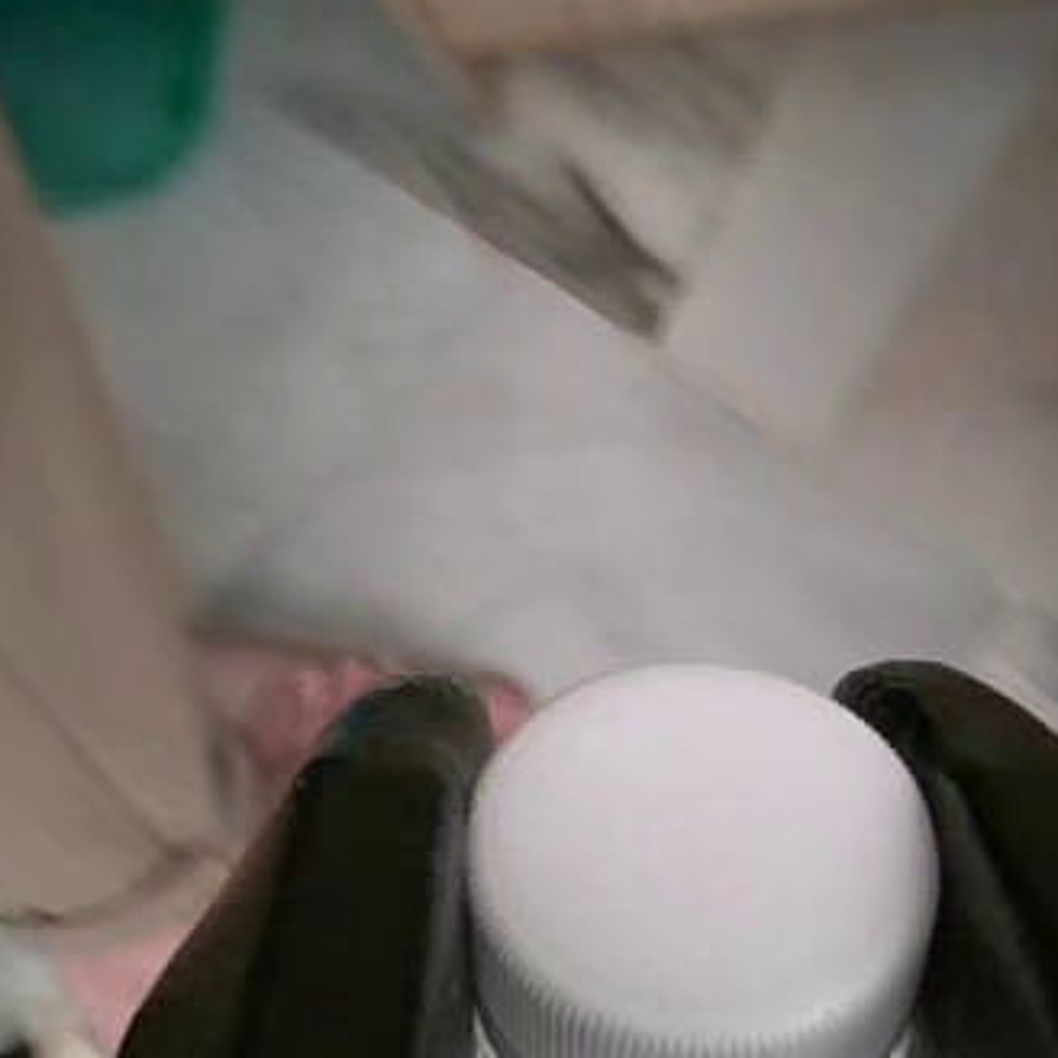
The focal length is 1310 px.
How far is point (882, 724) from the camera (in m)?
0.090
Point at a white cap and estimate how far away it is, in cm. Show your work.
Location: (701, 853)
Endpoints: (475, 916), (930, 916)
Apparent span = 930 - 475 = 455 px
Real span: about 2.6 cm
Distance from the camera = focal length * real span / apparent span = 1310 * 2.6 / 455 = 7.5 cm
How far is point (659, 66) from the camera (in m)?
0.735
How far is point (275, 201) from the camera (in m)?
0.815
